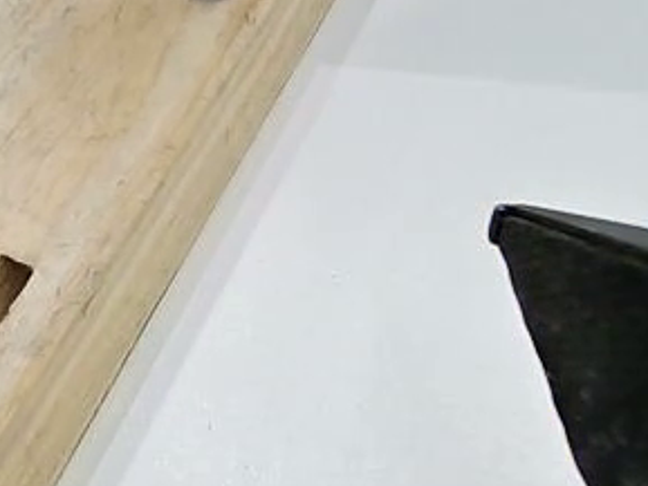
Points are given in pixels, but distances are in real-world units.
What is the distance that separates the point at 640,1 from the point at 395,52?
0.203 feet

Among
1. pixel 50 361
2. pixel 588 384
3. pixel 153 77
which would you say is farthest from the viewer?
pixel 153 77

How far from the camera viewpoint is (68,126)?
17.9cm

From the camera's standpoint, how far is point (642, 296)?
0.07m

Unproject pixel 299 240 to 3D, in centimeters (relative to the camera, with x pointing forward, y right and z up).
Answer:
(17.8, -0.7, 0.1)

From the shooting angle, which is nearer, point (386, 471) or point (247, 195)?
point (386, 471)

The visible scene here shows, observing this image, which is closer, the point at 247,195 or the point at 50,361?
the point at 50,361

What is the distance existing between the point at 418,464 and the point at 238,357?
4.5cm

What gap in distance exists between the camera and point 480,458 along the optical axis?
0.474 feet

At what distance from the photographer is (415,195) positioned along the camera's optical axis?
7.01 inches

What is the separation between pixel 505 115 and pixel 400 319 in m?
0.06

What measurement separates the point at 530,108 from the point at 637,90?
2.3 cm

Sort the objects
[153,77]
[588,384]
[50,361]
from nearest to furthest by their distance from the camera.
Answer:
[588,384] < [50,361] < [153,77]

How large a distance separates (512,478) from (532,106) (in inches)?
3.58

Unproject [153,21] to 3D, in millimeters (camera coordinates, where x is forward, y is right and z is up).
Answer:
(197, -51, 67)

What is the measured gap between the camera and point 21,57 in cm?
20.4

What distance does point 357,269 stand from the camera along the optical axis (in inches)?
6.71

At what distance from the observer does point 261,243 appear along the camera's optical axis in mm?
180

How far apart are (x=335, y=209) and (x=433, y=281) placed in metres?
0.03

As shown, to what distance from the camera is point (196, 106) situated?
0.565 ft

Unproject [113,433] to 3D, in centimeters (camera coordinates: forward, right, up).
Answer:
(16.0, -5.0, -4.6)

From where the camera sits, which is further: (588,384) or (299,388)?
(299,388)

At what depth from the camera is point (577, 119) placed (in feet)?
0.59
